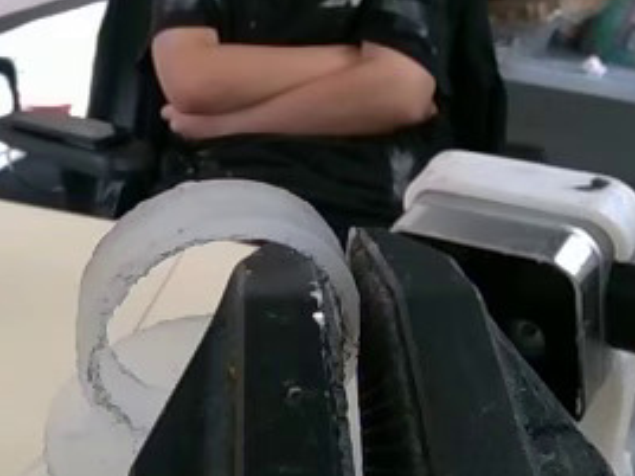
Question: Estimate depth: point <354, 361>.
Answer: roughly 9.2 centimetres

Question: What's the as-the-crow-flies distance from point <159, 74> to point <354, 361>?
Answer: roughly 113.8 centimetres

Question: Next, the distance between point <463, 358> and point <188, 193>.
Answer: roughly 3.6 centimetres

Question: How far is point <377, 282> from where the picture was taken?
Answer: roughly 8.5 centimetres

